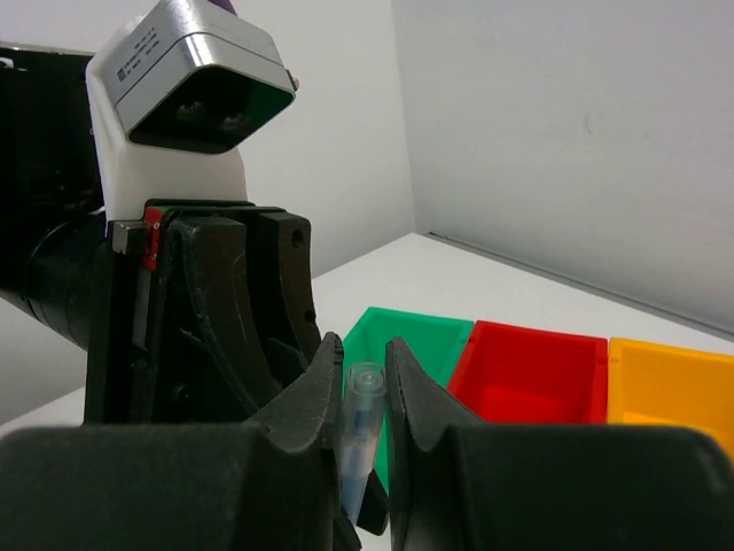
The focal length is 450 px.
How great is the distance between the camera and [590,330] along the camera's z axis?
51.3 cm

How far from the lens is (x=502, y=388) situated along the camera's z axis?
1.484 ft

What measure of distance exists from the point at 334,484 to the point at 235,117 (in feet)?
0.377

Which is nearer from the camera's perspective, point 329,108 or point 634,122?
point 634,122

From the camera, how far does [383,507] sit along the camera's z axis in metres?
0.157

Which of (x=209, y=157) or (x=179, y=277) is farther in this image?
(x=209, y=157)

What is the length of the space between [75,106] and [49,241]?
0.171 feet

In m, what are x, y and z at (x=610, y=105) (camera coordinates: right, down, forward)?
(0.304, -0.221, 0.569)

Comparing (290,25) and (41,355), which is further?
(290,25)

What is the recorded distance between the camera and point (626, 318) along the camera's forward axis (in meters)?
0.521

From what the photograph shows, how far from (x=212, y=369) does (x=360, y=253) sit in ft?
2.603

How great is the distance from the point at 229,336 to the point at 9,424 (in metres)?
0.574

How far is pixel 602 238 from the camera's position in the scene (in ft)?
2.118

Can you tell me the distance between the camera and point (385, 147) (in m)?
0.892

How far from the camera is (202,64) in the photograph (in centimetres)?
11.8

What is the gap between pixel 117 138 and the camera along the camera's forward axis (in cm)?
13.4

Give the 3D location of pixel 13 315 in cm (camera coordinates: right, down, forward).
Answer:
(-48.6, 4.9, 60.3)

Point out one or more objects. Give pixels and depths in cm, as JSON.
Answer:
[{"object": "joined green bin", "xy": [419, 333], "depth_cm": 48.3}]
